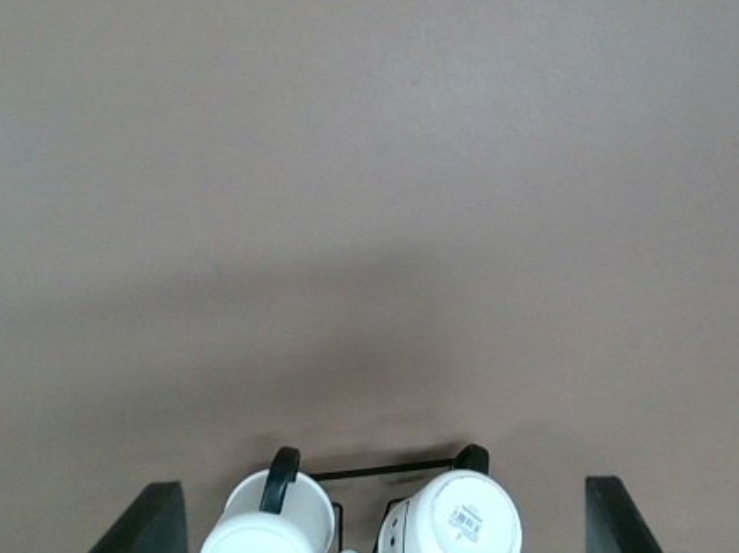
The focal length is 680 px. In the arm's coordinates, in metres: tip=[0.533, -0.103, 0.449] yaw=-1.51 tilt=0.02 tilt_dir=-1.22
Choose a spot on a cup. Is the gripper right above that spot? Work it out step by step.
Cup: pixel (449, 543)
Spot straight below the gripper: (405, 255)
Error right in the image ≈ 0.029 m
Error up in the image ≈ -0.192 m
Image right, in the arm's axes = (cos(yaw), sin(yaw)) = (cos(-1.51), sin(-1.51)) = (0.061, -0.998)
Image up, in the arm's axes = (-sin(yaw), cos(yaw)) = (0.998, 0.061)
Move = error right × image right + error up × image up = 0.029 × (0.061, -0.998) + (-0.192) × (0.998, 0.061) = (-0.190, -0.041) m
Goal = tip + move = (0.533, -0.103) + (-0.190, -0.041) = (0.343, -0.144) m
Distance to move = √((-0.190)² + (-0.041)²) = 0.194 m
Lined up (within 0.02 m)? 0.194 ≥ 0.02, so no
